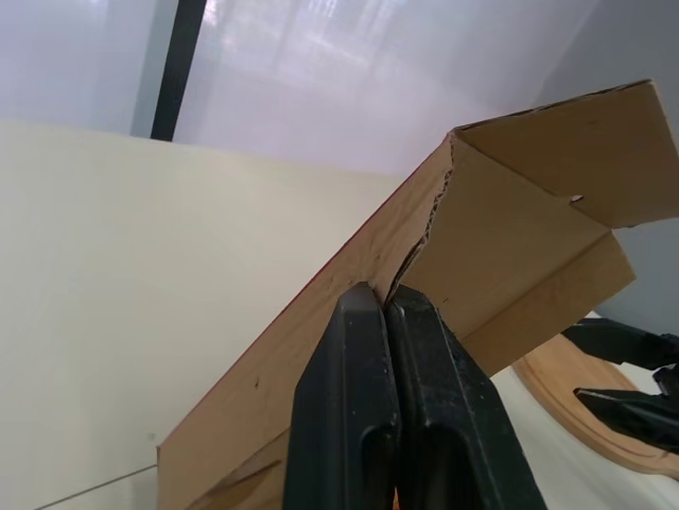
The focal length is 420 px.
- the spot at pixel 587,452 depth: 38.0 centimetres
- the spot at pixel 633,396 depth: 23.4 centimetres
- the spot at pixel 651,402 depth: 23.1 centimetres
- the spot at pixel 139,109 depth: 71.3 centimetres
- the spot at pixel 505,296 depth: 23.7 centimetres
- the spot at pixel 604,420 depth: 23.7 centimetres
